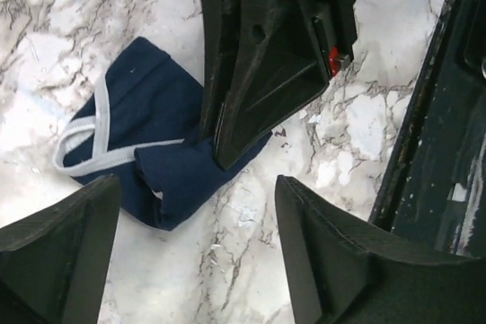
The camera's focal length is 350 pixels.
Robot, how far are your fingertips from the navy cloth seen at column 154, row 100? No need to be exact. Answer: 9 centimeters.
